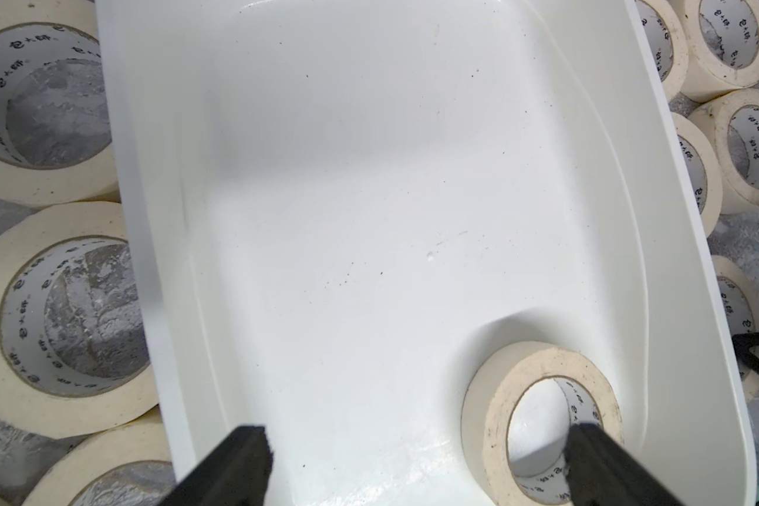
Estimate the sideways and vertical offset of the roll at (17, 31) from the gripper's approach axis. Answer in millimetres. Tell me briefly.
You'd move 226 mm left and 79 mm up.
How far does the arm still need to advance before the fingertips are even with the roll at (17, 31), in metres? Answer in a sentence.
Moving straight along its axis, the tool tip reaches the level of the roll at (17, 31) after 0.183 m.
